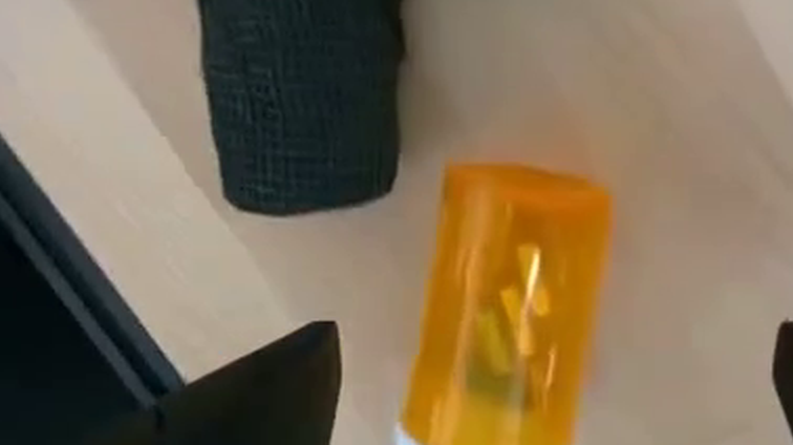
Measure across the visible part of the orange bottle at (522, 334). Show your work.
Actual span ≈ 4.1 cm
Edges: (425, 316), (588, 347)
Span in the image = sqrt((588 - 425)^2 + (347 - 316)^2) = 166 px
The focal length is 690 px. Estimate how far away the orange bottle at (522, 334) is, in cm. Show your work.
Depth = focal length * actual span / span in the image = 690 * 4.1 / 166 = 17.0 cm
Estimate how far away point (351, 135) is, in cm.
15.3
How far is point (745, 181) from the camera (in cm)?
16.9
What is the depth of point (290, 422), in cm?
8.6
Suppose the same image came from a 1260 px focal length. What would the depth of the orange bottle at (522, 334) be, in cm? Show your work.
Depth = focal length * actual span / span in the image = 1260 * 4.1 / 166 = 31.1 cm
